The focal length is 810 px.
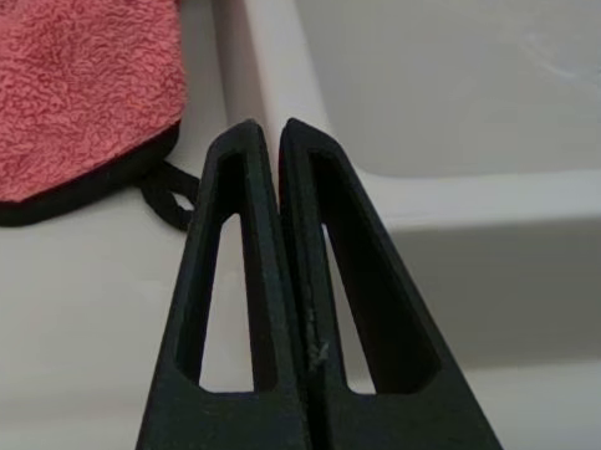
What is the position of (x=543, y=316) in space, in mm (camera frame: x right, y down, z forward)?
(57, 22, 203)

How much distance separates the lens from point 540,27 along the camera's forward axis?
1.466ft

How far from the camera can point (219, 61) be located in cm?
32.0

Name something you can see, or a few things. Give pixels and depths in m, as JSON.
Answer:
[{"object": "towel", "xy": [49, 36], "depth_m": 0.240}]

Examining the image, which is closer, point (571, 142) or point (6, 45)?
point (6, 45)

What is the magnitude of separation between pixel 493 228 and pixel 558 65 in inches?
10.51

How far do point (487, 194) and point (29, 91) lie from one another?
14.3 centimetres

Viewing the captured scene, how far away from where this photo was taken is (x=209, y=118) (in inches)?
11.85

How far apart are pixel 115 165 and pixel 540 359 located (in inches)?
5.31

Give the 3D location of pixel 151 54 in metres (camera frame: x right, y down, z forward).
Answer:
(-0.048, -0.054, 0.250)

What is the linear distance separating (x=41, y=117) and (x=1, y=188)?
0.084ft

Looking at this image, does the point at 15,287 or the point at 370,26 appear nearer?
the point at 15,287

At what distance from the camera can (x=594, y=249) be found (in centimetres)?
19.0

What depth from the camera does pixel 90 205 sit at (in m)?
0.254

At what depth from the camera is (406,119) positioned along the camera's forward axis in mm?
364

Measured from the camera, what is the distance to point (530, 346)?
209 millimetres

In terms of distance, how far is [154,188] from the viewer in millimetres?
257
